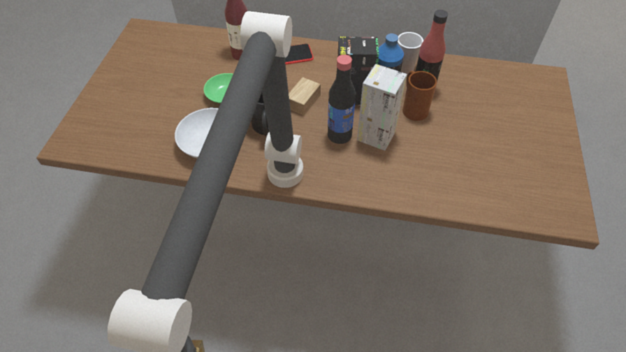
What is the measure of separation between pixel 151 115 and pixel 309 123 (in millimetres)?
399

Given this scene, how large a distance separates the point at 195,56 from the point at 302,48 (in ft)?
0.979

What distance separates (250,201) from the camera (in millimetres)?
1799

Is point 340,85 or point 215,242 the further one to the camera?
point 215,242

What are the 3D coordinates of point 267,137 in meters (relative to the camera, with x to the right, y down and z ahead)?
(-0.094, -0.079, 1.011)

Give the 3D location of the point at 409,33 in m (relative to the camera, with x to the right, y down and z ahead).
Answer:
(0.250, -0.372, 1.265)

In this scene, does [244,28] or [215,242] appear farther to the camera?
[215,242]

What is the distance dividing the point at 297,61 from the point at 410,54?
1.007 ft

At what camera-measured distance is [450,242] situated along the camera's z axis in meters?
1.693

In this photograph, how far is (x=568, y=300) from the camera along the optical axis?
5.131ft

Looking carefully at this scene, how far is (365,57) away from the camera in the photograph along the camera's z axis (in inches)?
44.04

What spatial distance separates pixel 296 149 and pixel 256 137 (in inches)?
8.19

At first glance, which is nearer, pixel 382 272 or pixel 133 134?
pixel 133 134

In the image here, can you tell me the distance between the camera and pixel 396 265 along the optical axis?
5.381 ft

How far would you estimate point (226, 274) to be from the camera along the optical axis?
1622 millimetres

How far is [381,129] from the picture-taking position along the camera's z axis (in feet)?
3.617

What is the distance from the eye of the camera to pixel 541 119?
1.210 meters
